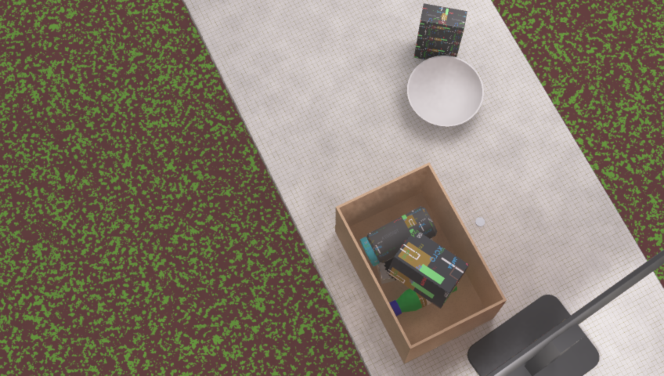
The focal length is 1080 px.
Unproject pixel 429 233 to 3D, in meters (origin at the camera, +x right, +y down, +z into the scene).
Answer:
(0.186, 0.087, 2.061)

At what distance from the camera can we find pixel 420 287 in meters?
1.989

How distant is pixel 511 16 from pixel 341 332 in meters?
1.138

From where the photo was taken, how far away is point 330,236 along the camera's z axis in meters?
2.188

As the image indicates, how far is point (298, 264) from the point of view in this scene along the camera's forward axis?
3142mm

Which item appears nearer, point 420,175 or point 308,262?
point 420,175

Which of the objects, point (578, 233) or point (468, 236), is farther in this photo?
point (578, 233)

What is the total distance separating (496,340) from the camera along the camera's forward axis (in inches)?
83.19

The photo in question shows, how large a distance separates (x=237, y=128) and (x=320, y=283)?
0.546 meters

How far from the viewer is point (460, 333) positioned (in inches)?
82.31

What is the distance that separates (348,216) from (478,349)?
1.188 feet

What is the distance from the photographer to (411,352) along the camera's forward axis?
2.006 meters

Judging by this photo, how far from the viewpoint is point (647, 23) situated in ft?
11.121

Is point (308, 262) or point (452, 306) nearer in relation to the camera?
point (452, 306)

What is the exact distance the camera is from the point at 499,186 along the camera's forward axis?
2.223 metres

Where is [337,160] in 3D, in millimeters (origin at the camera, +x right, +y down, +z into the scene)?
(12, -56, 2239)

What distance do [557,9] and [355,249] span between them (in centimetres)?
167.2
